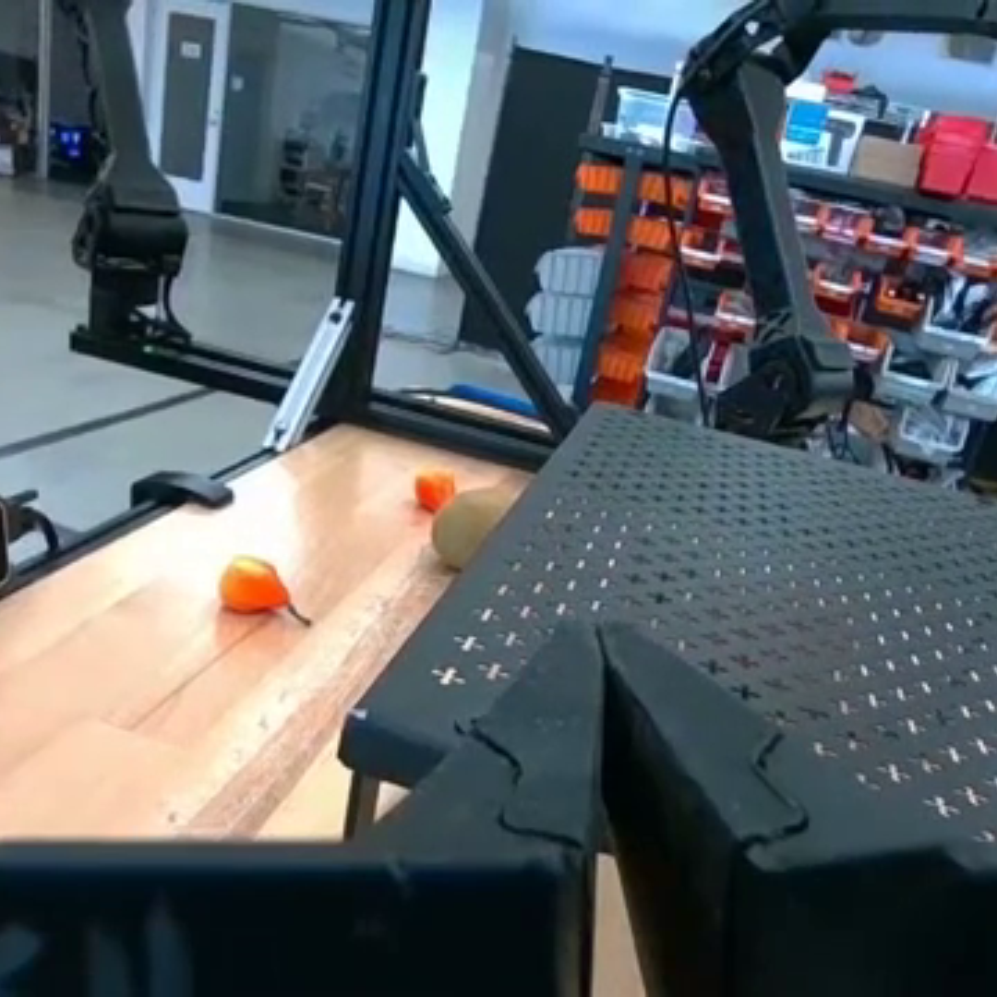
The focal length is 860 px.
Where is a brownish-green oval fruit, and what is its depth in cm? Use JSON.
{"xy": [452, 524], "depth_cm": 72.3}
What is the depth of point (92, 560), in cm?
60.4
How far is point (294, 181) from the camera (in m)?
5.244
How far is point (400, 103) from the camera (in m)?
0.858
